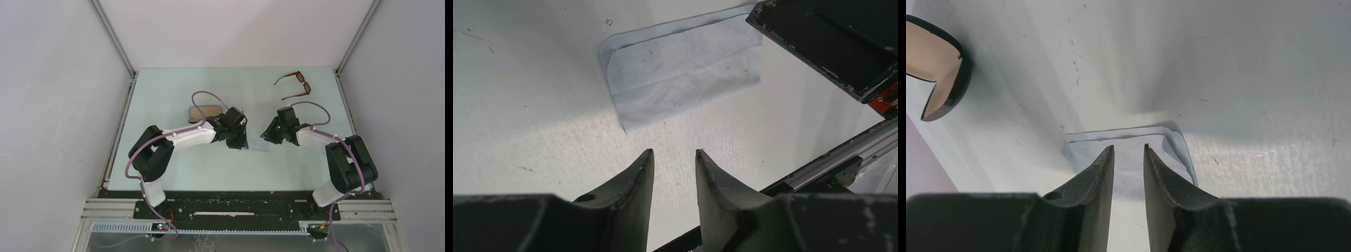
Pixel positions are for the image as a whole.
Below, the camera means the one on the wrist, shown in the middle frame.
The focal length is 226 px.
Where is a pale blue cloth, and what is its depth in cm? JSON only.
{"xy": [684, 63], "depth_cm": 17.7}
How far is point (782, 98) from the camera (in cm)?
24.9
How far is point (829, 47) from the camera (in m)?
0.122
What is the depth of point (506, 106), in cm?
13.6
